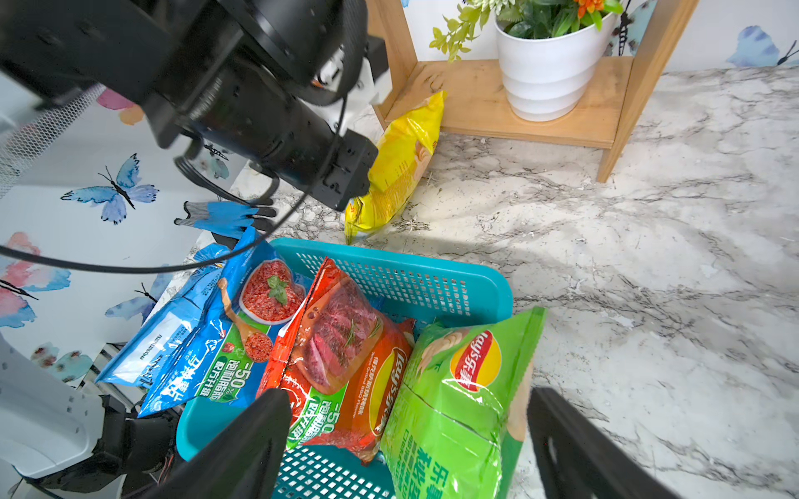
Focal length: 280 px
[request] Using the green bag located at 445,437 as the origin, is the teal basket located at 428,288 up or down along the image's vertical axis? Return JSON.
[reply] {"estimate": "up"}
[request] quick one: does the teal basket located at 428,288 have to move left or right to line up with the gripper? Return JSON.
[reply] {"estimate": "left"}
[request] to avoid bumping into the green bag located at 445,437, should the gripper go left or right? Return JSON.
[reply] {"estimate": "left"}
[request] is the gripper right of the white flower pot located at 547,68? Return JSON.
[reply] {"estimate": false}
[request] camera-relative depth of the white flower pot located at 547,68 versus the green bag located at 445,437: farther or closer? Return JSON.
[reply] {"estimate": "farther"}
